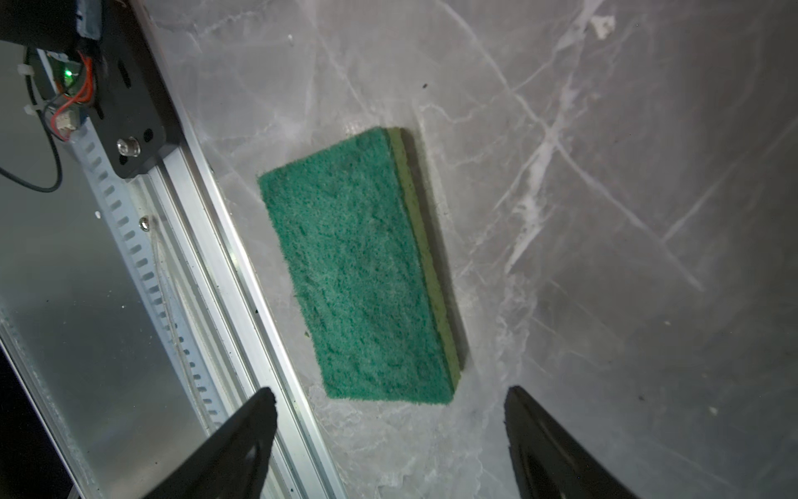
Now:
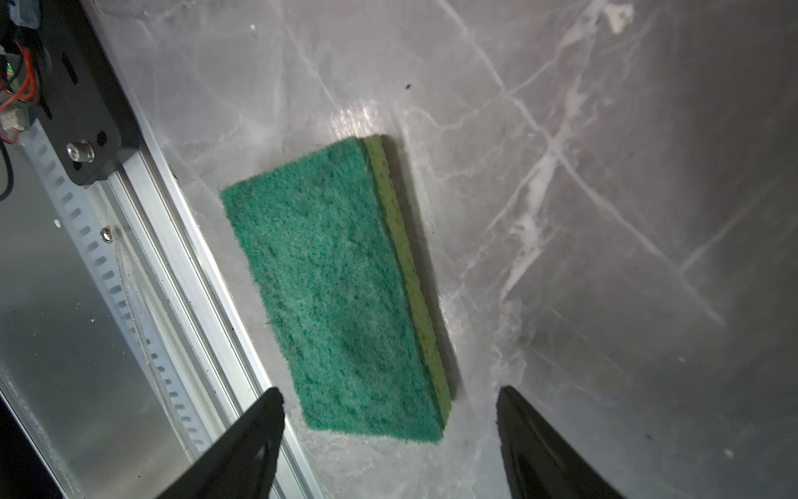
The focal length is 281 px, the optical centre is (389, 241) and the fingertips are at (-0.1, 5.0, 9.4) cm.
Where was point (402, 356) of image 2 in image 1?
[417, 323]
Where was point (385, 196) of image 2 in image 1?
[404, 179]
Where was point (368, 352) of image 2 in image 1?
[386, 320]
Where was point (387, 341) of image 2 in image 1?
[404, 309]
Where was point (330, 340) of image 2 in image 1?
[351, 311]
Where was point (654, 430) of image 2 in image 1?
[645, 391]
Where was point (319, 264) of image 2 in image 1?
[344, 240]
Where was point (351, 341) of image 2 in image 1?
[371, 310]
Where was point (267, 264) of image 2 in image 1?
[297, 242]
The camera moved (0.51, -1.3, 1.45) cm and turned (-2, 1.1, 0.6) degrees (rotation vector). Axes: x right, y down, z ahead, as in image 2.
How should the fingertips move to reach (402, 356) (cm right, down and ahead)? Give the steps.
Same point in image 1: (417, 323)
Lens distortion: small
With the camera's turn undone = (417, 323) rotated by (2, -1.1, -0.6) degrees = (412, 312)
Parallax in y = 312 - 356 = -44 px
Pixels from centre = 312 - 241 = 71 px
Depth = (focal length * move down - pixels from centre * move ahead) / parallax = (281 * (-1.3) - 71 * 1.45) / (-44) = (-365.3 - 102.95) / (-44) = -468.25 / (-44) = 10.6 cm
Right of the camera ~ 0.5 cm
Down from the camera ~ 4.1 cm
From the fingertips = (right, down, depth) - fingertips = (0.5, 4.1, 10.6) - (-0.1, 5.0, 9.4) = (0.6, -0.9, 1.2) cm
Is that point where the fingertips would close? maybe
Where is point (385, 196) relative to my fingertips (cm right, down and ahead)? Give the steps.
Same point in image 1: (404, 179)
Lens distortion: small
With the camera's turn undone = (404, 179) rotated by (2, -1.1, -0.6) degrees = (398, 169)
Parallax in y = 169 - 196 = -27 px
Pixels from centre = 169 - 241 = -72 px
Depth = (focal length * move down - pixels from centre * move ahead) / parallax = (281 * (-1.3) - (-72) * 1.45) / (-27) = (-365.3 - (-104.4)) / (-27) = -260.9 / (-27) = 9.7 cm
Right of the camera = (x - centre x) * depth / focal length = (385 - 389) * 9.7 / 281 = -0.1 cm
Down from the camera = (y - centre y) * depth / focal length = (196 - 241) * 9.7 / 281 = -1.6 cm
From the fingertips = (right, down, depth) - fingertips = (-0.1, -1.6, 9.7) - (-0.1, 5.0, 9.4) = (0.0, -6.6, 0.3) cm
Is that point where the fingertips would close? no
